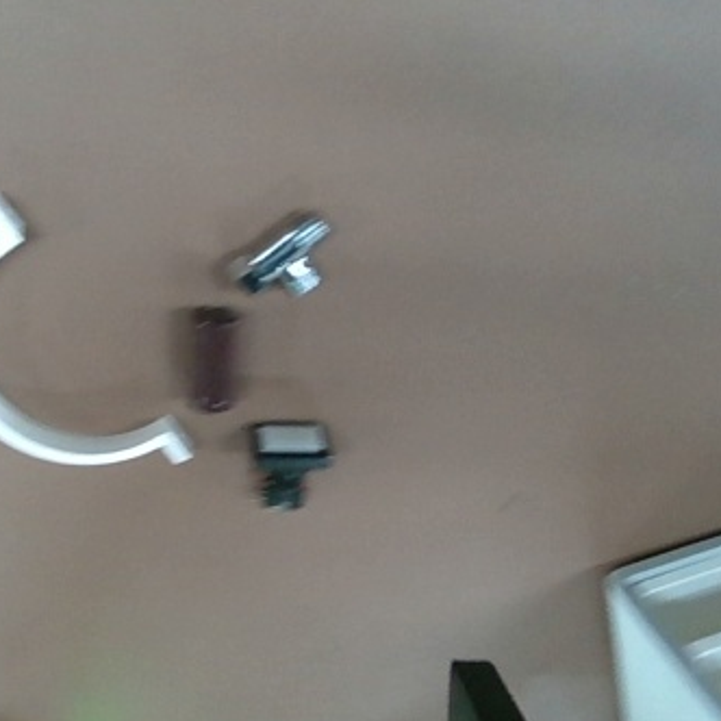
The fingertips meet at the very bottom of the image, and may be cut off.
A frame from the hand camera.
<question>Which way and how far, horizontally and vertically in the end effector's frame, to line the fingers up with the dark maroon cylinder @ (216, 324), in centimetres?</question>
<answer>1.3 left, then 7.1 up</answer>
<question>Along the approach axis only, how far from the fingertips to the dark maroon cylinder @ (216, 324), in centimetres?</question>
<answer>34.4</answer>
